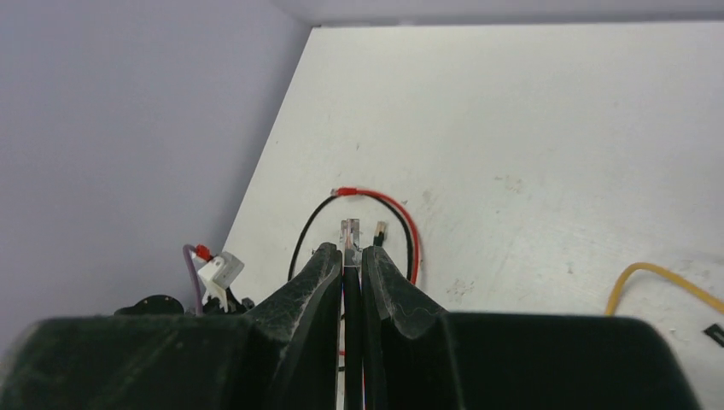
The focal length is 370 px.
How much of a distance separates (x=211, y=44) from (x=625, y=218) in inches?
30.40

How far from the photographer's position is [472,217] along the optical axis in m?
0.474

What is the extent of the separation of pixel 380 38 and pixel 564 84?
0.364 meters

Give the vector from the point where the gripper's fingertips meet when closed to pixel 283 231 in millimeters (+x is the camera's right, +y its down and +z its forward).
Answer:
(-149, 36, 591)

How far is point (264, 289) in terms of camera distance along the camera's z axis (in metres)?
0.738

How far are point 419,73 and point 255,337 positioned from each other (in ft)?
2.014

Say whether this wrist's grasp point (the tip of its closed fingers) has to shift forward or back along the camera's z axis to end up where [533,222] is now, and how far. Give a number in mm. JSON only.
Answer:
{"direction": "forward", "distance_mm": 272}

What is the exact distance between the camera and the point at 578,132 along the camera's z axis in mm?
411

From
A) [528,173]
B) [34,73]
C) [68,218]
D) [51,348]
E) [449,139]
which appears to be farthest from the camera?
[68,218]

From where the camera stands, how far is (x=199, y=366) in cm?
3.0

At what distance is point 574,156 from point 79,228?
0.851 meters

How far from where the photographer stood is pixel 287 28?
84.7 centimetres

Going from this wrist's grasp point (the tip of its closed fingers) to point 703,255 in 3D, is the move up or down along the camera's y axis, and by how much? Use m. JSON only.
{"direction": "down", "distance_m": 0.026}

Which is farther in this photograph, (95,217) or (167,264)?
(167,264)

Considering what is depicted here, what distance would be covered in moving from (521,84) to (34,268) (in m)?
0.895

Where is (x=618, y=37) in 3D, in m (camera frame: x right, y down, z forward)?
(0.289, -0.186, 0.407)

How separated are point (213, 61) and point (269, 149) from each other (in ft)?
0.706

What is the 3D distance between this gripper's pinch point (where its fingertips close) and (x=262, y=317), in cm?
7.7

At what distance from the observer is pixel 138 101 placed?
711mm

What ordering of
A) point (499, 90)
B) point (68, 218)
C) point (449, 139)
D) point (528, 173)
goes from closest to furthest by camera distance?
1. point (528, 173)
2. point (499, 90)
3. point (449, 139)
4. point (68, 218)

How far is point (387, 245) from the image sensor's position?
21.85 inches

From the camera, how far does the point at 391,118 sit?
61.5 cm

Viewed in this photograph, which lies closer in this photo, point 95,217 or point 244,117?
point 95,217

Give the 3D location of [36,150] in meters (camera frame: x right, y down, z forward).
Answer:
(-0.564, -0.094, 0.639)

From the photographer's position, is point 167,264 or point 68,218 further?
point 167,264

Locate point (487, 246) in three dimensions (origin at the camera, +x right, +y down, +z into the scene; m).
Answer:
(0.156, 0.051, 0.451)

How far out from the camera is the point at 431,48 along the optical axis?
593 mm
